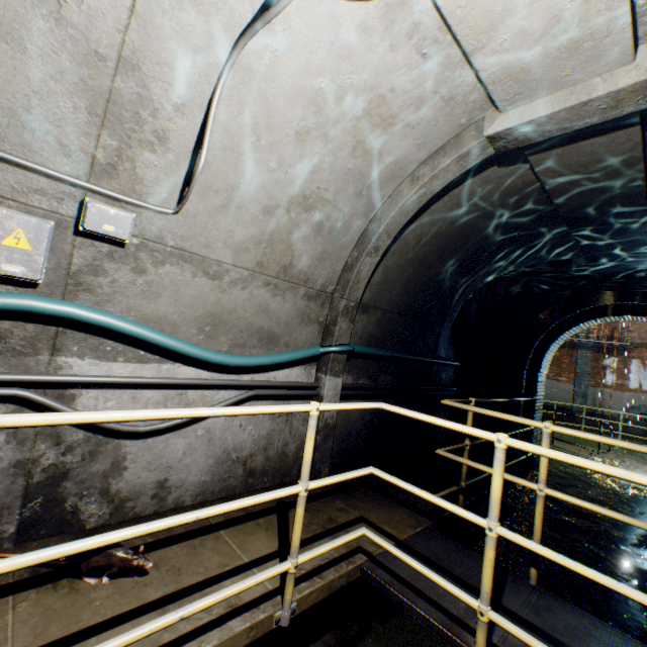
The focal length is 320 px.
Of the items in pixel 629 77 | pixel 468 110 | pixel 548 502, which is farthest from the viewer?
pixel 548 502

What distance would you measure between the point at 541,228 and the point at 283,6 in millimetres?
4666

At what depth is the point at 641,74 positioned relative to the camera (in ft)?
6.89

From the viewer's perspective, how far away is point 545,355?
27.3 ft

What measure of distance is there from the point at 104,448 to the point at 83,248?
1.51 metres

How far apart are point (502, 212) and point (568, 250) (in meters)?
2.21

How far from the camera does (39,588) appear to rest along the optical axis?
73.9 inches

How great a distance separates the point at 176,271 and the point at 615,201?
15.9 feet

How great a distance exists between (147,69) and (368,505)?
4.12 meters

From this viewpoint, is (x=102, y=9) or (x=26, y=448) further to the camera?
(x=26, y=448)

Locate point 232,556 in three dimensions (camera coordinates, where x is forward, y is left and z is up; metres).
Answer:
(2.37, 0.67, -1.71)

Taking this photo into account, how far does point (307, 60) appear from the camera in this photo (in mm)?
2260

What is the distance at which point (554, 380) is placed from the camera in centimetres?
1944

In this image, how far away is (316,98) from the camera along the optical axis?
2492 millimetres

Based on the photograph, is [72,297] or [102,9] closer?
[102,9]

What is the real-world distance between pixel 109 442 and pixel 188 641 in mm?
1469

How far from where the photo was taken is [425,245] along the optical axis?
440 cm

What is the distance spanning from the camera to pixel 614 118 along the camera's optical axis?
2434 millimetres

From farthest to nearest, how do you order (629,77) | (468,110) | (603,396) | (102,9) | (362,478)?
(603,396), (362,478), (468,110), (629,77), (102,9)

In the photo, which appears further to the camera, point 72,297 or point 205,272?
point 205,272

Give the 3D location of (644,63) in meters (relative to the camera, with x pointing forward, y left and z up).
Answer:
(2.10, -2.08, 1.69)

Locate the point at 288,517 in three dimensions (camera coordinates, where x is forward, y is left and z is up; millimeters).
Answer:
(3006, 324, -1799)

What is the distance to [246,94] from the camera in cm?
232
